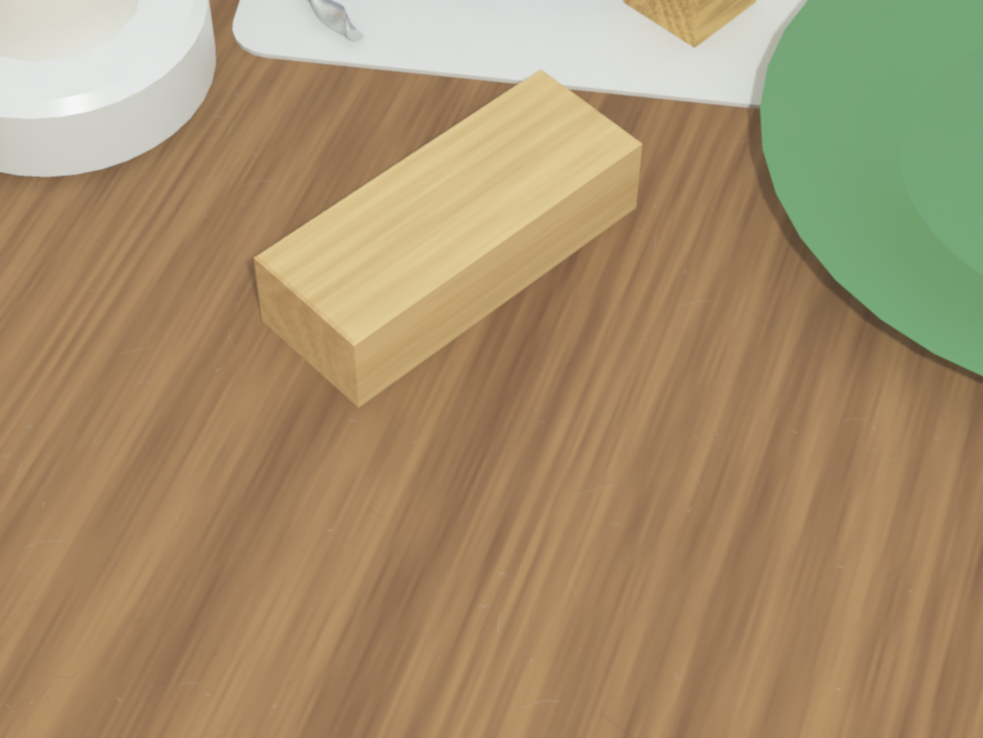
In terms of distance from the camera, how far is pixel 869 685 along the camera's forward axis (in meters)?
0.55

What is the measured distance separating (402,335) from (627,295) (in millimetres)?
81

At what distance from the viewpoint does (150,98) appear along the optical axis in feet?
2.12

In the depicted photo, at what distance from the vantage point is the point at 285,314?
1.979 feet

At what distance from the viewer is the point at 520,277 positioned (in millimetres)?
624

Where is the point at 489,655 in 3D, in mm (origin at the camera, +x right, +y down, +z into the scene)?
(-1, 80, 549)

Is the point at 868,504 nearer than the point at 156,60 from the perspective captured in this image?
Yes

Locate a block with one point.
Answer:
(447, 235)

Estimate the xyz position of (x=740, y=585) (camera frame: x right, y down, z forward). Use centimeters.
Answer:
(7.1, 6.2, 56.4)

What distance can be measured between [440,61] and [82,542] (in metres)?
0.22

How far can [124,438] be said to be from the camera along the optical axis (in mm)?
594

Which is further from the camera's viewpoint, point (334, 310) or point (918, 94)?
point (918, 94)

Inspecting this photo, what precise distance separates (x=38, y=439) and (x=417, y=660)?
0.453 feet

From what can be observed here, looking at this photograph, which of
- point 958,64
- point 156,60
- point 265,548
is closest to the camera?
point 265,548

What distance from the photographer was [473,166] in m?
0.62

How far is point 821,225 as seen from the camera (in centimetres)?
62.5

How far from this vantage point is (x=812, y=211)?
629mm

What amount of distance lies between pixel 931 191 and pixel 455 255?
0.17 metres
